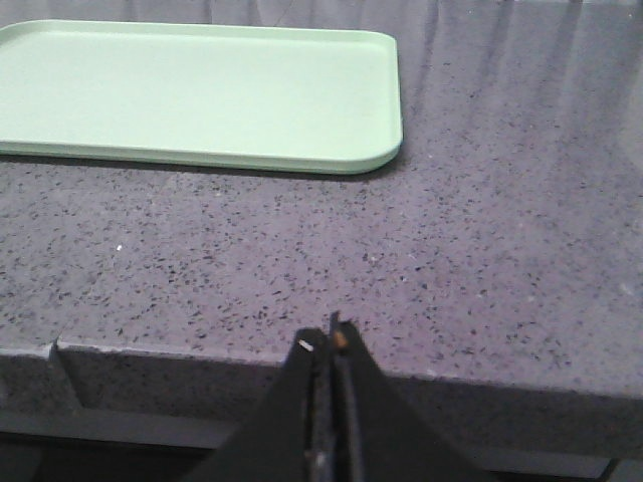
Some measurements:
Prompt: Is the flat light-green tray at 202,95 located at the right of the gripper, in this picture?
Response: no

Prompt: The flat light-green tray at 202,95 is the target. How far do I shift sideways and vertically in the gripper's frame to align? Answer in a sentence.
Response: To center the flat light-green tray at 202,95 on the tool axis, the gripper moves 0.090 m to the left and 0.035 m up.

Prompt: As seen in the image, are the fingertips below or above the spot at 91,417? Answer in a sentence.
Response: In the image, the fingertips are above the spot at 91,417.

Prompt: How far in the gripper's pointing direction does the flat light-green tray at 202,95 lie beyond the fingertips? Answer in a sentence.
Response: The forward offset of the flat light-green tray at 202,95 from the gripper's fingertips along the approach axis is 0.276 m.

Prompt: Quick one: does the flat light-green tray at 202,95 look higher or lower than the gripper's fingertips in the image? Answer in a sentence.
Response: The flat light-green tray at 202,95 is higher in the image.

